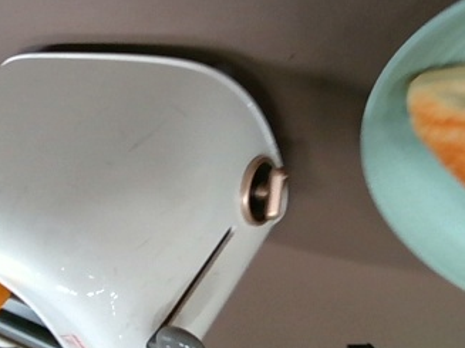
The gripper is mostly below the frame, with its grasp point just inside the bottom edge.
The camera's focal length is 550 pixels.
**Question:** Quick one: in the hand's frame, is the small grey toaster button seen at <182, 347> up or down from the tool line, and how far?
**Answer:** down: 4 centimeters

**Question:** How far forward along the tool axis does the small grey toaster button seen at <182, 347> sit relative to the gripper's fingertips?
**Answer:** 7 centimeters

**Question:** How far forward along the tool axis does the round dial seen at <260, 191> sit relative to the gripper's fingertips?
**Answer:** 15 centimeters

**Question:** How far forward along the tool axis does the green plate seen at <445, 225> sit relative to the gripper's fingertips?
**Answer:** 14 centimeters

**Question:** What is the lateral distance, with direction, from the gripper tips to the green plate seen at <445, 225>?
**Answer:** right: 13 centimeters

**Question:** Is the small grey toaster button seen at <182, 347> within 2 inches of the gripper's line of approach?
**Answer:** yep

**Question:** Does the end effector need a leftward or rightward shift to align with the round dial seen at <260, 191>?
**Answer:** right

